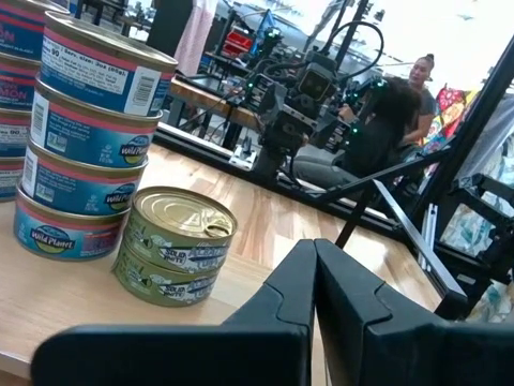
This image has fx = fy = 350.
Gripper-view vertical move to the blue-and-red labelled tin at (107, 70) = Up.
jaw alignment to the gold-lidded tin at (169, 288) = Left by 10 cm, down by 10 cm.
forward reach from the jaw tips to the gold-lidded tin at (169, 288) = 13 cm.
fingertips to the blue-and-red labelled tin at (107, 70) along approach axis = 13 cm.
gripper lateral delta to the blue-and-red labelled tin at (107, 70) = Left by 12 cm.
